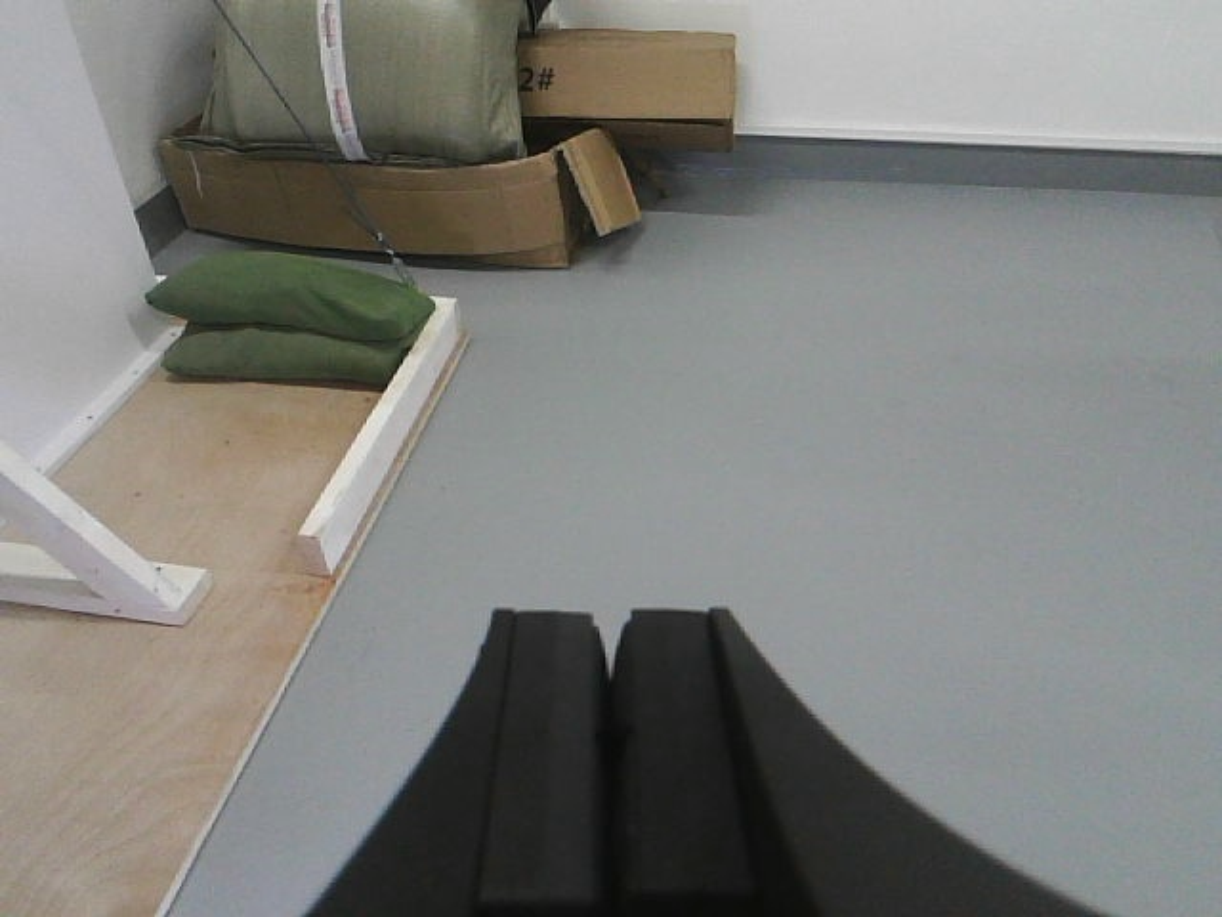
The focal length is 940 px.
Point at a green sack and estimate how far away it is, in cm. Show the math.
Position in the image: (235, 287)
Edges: (164, 280), (432, 308)
Size in the image = sqrt((432 - 164)^2 + (308 - 280)^2) = 269 px
Physical size: about 46.8 cm
Distance from the camera = focal length * physical size / size in the image = 940 * 46.8 / 269 = 163.5 cm
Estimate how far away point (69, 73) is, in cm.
151.2
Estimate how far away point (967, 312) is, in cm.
187.7
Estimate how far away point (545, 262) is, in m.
2.06
